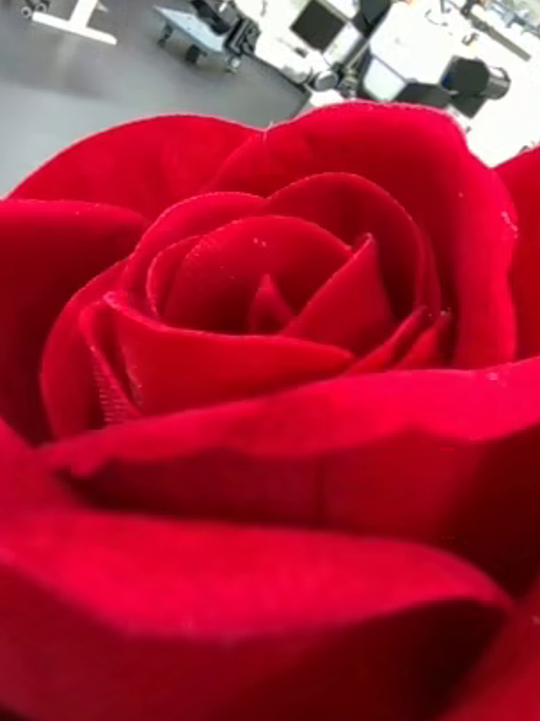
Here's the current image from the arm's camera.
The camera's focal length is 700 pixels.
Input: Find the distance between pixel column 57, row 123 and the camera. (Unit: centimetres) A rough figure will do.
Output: 320 centimetres.
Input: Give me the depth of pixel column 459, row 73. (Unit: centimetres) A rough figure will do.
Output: 184 centimetres.
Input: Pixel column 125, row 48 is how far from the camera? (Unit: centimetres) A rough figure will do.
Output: 439 centimetres.
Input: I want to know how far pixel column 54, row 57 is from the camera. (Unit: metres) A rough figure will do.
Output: 3.70 metres.
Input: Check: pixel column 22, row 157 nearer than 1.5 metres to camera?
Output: No.
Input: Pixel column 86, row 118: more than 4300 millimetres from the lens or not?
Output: No.
